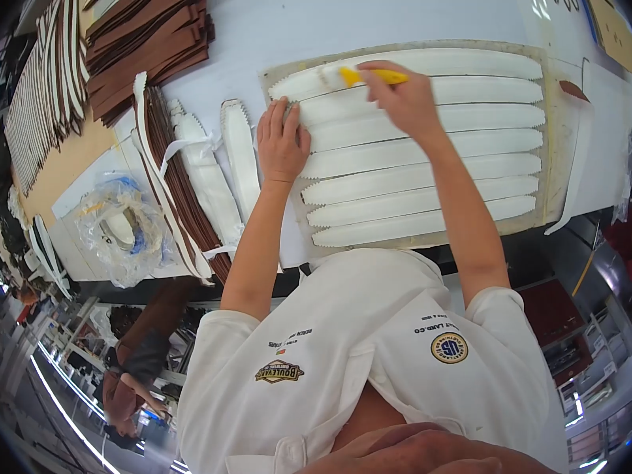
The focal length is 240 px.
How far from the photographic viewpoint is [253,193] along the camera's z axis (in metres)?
0.49

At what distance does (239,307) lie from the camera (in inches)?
14.13

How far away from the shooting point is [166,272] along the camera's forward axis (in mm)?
668

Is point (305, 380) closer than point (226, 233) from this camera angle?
Yes

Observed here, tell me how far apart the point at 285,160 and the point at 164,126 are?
10.52 inches

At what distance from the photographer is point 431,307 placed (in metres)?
0.27

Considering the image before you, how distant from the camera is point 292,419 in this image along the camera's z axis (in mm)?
169

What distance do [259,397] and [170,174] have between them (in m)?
0.45

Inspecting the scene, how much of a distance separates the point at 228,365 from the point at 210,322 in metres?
0.08

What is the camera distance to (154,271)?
2.175 ft

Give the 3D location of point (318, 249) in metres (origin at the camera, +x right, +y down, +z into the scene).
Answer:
(0.006, 0.030, 0.570)

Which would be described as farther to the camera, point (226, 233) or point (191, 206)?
point (226, 233)

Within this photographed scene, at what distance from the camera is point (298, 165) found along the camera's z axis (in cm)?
42.9

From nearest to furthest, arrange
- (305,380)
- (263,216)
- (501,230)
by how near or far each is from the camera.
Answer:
(305,380) → (263,216) → (501,230)

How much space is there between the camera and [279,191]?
0.43m

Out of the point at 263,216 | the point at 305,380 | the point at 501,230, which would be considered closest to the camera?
the point at 305,380

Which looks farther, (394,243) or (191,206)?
(394,243)

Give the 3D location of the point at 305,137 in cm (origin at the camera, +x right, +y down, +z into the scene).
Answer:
(-1.9, -17.7, 40.9)

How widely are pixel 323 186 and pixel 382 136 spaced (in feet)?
0.50

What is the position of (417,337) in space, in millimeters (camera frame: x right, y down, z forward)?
(107, 107, 225)

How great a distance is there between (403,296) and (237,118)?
1.346 ft

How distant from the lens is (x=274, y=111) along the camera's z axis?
376mm

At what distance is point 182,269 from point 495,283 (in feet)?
2.55
